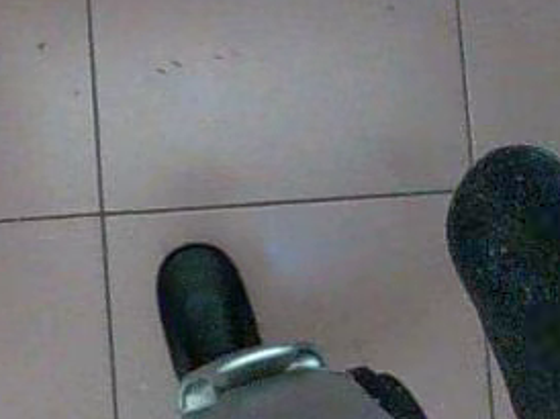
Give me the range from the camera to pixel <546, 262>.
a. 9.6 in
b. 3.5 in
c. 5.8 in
b
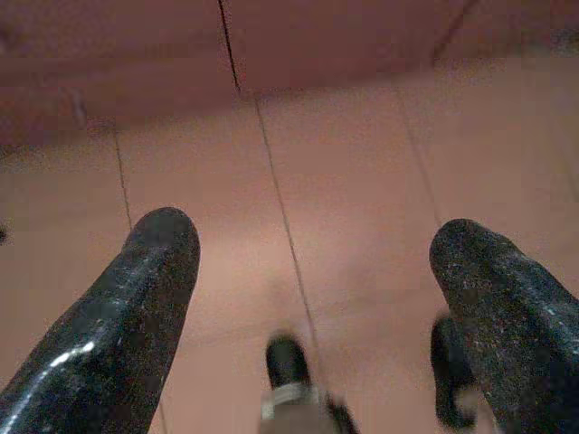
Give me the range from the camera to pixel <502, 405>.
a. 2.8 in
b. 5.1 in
a
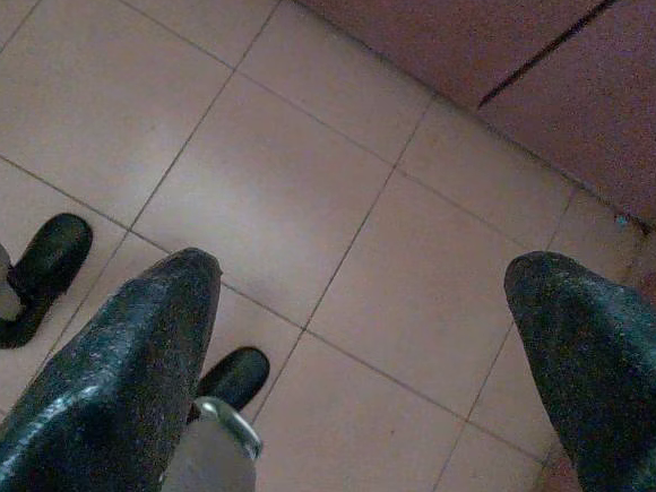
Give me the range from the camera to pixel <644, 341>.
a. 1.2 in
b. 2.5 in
b
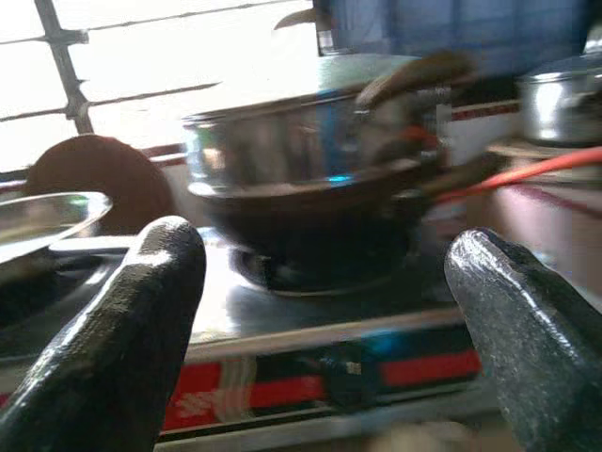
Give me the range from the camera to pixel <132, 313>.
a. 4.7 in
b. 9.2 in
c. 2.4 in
c
